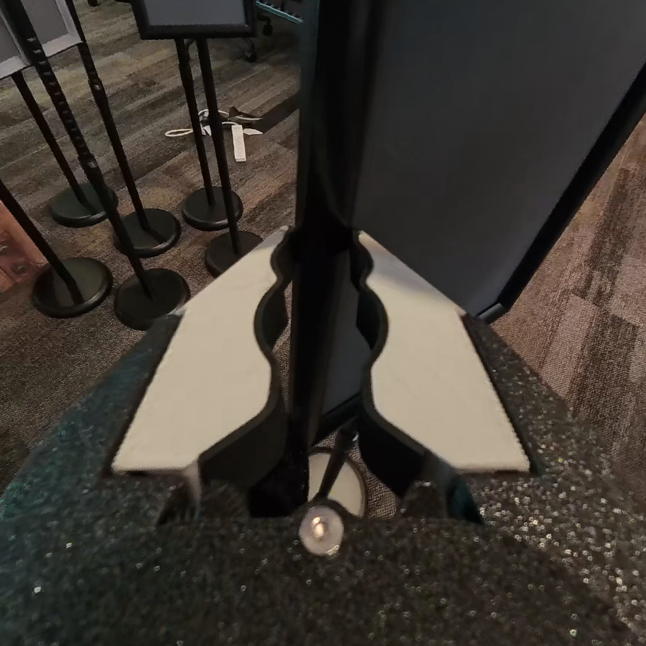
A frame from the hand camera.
sensor-to-point at x=378, y=507 distance - 112.9 cm
the point at x=137, y=595 z-depth - 5.0 cm
more distant: the point at x=376, y=124 or the point at x=264, y=234 - The point at x=264, y=234
depth to the point at x=241, y=374 - 8.1 cm
the point at x=264, y=234 distance from the point at x=378, y=507 - 103.1 cm
the point at x=548, y=282 distance to camera - 154.6 cm
camera range to the point at x=274, y=164 - 179.7 cm
